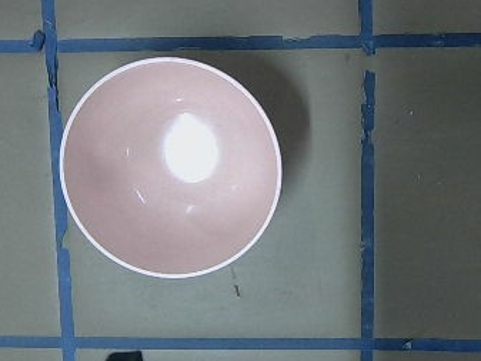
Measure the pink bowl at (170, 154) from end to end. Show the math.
Physical span ≈ 15.4 cm
Edge pixels: (170, 57), (170, 277)
Span in pixels = 277 - 57 = 220 px
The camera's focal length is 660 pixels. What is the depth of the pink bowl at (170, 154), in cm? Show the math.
Distance from the camera = focal length · physical span / span in pixels = 660 · 15.4 / 220 = 46.2 cm
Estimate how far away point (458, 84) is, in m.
0.491
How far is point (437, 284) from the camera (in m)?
0.514
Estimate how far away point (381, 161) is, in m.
0.501
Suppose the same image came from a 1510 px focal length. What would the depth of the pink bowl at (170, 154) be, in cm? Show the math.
Distance from the camera = focal length · physical span / span in pixels = 1510 · 15.4 / 220 = 105.7 cm
